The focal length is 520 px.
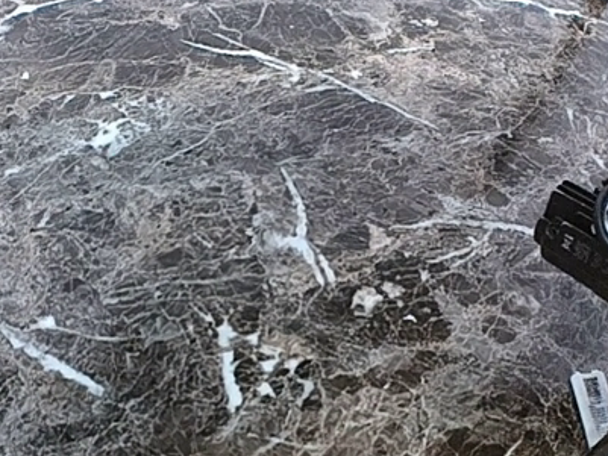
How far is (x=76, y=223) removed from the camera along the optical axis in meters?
0.234

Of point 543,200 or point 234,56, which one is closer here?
point 543,200

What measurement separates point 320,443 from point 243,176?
0.450 feet

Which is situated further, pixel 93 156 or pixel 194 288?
pixel 93 156

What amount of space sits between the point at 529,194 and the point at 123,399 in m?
0.252

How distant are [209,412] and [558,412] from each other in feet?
0.545

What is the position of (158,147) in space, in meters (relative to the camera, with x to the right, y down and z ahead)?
(-0.076, -0.044, 0.268)

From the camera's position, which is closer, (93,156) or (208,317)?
(208,317)

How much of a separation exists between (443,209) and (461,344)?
77 mm

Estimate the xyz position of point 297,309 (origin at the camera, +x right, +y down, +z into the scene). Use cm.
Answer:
(-0.3, 3.6, 22.9)

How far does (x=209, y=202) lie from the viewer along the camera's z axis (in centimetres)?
25.3

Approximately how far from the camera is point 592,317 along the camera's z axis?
0.846ft

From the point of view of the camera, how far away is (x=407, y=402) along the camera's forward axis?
214 mm

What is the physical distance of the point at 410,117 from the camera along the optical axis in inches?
12.39

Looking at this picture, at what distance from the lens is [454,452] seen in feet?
0.671

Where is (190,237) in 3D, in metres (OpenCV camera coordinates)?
(-0.053, 0.004, 0.240)

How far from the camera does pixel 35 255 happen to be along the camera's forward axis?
0.722ft

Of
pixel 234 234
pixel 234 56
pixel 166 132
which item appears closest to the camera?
pixel 234 234

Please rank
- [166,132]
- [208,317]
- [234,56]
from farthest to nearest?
[234,56] → [166,132] → [208,317]

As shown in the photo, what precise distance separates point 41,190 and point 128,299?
8.0cm

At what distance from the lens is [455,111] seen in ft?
1.073

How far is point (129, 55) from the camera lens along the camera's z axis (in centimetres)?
30.8

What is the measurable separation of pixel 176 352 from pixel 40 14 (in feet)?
0.907
